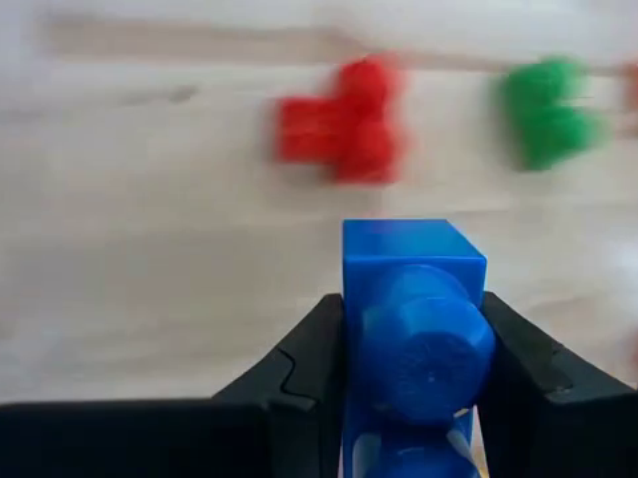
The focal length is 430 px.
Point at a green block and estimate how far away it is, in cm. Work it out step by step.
Pixel: (553, 126)
Endpoints: (534, 64), (562, 158)
Size in the image = sqrt((562 - 534)**2 + (158 - 64)**2) = 98 px
Physical size ~ 5.9 cm
Distance from the camera = focal length * physical size / size in the image = 430 * 5.9 / 98 = 25.9 cm
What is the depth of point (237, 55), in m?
0.23
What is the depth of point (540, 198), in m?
0.28
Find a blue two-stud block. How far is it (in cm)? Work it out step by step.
Pixel: (415, 267)
Endpoints: (348, 348), (493, 348)
Size in the image = 493 - 348 = 145 px
Physical size ~ 2.9 cm
Distance from the camera = focal length * physical size / size in the image = 430 * 2.9 / 145 = 8.6 cm
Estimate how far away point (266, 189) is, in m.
0.23
